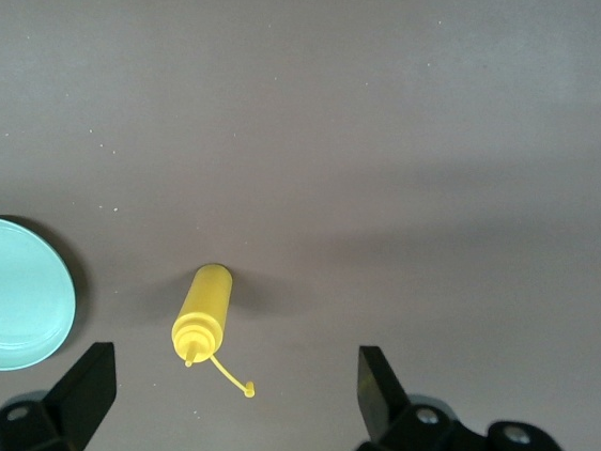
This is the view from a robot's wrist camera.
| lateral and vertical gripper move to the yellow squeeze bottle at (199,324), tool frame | left by 0.05m and down by 0.07m |
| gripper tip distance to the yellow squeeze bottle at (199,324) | 0.22m |
